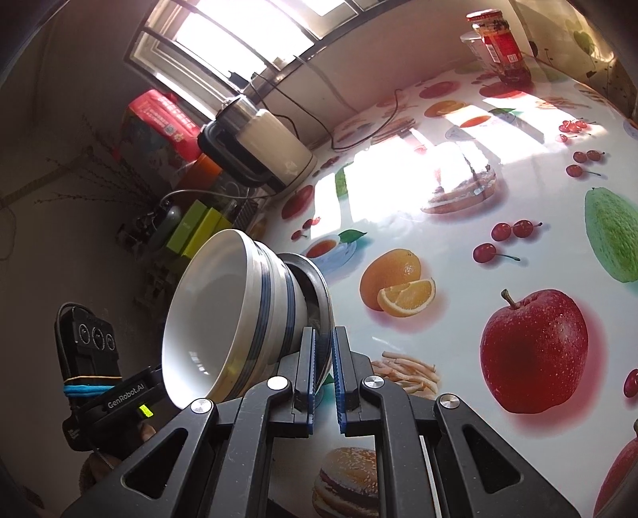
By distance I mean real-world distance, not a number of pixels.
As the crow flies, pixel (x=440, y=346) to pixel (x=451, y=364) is 1.8cm.
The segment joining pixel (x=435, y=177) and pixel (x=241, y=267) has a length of 23.1cm.
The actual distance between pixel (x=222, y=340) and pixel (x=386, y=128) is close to 44.1cm.
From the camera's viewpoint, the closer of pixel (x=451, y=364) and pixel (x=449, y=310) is pixel (x=451, y=364).
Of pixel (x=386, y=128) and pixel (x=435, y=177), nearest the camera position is pixel (x=435, y=177).
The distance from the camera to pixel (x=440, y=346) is 15.8cm.
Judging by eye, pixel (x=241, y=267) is 16.1cm from the camera.
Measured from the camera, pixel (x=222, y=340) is 15.6cm away.
